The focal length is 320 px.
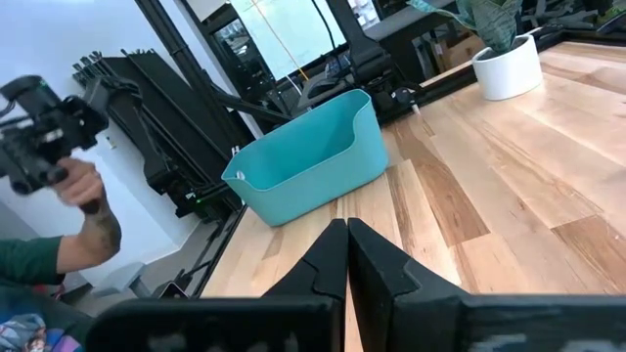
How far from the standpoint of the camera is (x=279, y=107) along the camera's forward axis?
3.60 metres

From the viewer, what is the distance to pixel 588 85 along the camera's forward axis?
44.5 cm

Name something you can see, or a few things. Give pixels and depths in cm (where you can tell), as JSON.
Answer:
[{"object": "bin", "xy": [308, 161]}, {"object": "white plant pot", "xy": [509, 70], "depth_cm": 50.9}]

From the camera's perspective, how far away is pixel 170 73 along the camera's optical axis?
2978mm

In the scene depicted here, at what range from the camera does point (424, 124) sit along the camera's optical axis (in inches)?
23.90

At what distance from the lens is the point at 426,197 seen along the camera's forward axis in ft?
1.36

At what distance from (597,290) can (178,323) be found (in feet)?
0.96

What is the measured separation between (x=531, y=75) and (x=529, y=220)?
32.6cm

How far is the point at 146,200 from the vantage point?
9.207ft

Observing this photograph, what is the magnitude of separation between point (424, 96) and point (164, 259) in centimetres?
295.8

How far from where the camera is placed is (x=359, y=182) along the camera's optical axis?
49.6 cm

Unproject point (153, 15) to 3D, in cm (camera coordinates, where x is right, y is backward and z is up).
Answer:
(-35.0, -66.0, 33.7)

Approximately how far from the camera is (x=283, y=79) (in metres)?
3.14

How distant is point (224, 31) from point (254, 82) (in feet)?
1.97

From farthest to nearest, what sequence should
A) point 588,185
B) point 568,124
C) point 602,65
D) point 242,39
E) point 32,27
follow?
point 242,39, point 32,27, point 602,65, point 568,124, point 588,185

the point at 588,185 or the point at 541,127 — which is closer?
the point at 588,185

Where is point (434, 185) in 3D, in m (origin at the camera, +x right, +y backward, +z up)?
(0.156, -0.426, -0.014)

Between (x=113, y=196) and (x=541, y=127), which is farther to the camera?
(x=113, y=196)
